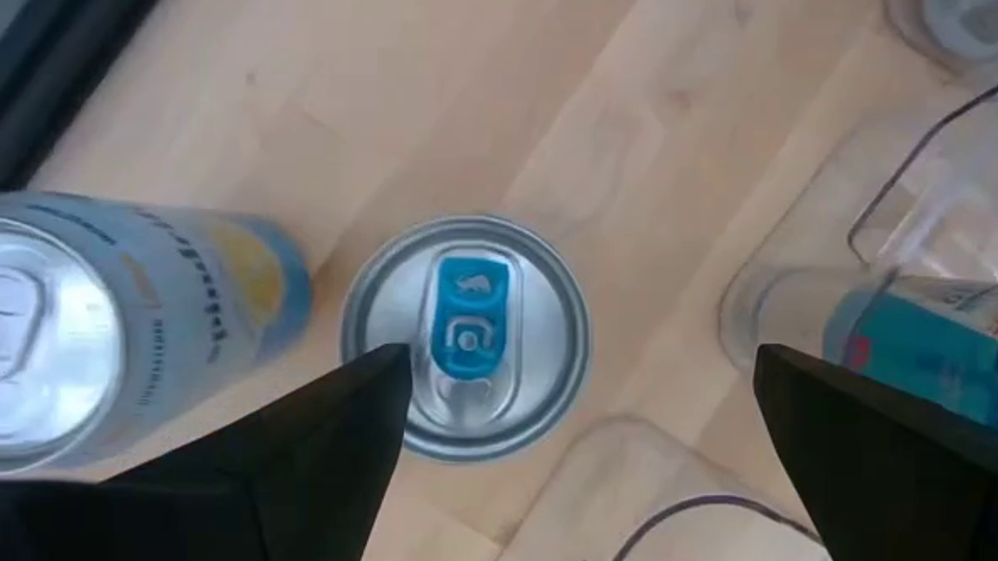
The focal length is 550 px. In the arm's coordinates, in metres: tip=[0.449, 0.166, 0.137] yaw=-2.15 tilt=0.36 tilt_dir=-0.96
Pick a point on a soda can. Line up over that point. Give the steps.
Soda can: at (465, 292)
Going straight down, the gripper lands at: (587, 364)
Gap right in the picture ≈ -0.026 m
Gap up in the picture ≈ 0.015 m
Picture right, in the arm's axes = (cos(yaw), sin(yaw)) = (cos(-2.15), sin(-2.15)) = (-0.547, -0.837)
Picture up, in the arm's axes = (-sin(yaw), cos(yaw)) = (0.837, -0.547)
Move = gap right · picture right + gap up · picture up = -0.026 · (-0.547, -0.837) + 0.015 · (0.837, -0.547) = (0.027, 0.014) m
New position = tip + move = (0.449, 0.166) + (0.027, 0.014) = (0.476, 0.180) m
Distance to move = √(0.027² + 0.014²) = 0.030 m
Lined up before the move (within 0.02 m)? 0.030 ≥ 0.02, so no
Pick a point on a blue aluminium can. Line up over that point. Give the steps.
Blue aluminium can: at (963, 342)
Going straight down, the gripper lands at: (587, 364)
Gap right in the picture ≈ 0.104 m
Gap up in the picture ≈ 0.000 m
Picture right, in the arm's axes = (cos(yaw), sin(yaw)) = (cos(-2.15), sin(-2.15)) = (-0.547, -0.837)
Picture up, in the arm's axes = (-sin(yaw), cos(yaw)) = (0.837, -0.547)
Move = gap right · picture right + gap up · picture up = 0.104 · (-0.547, -0.837) + 0.000 · (0.837, -0.547) = (-0.057, -0.087) m
New position = tip + move = (0.449, 0.166) + (-0.057, -0.087) = (0.392, 0.079) m
Distance to move = √((-0.057)² + (-0.087)²) = 0.104 m
Lined up before the move (within 0.02 m)? 0.104 ≥ 0.02, so no
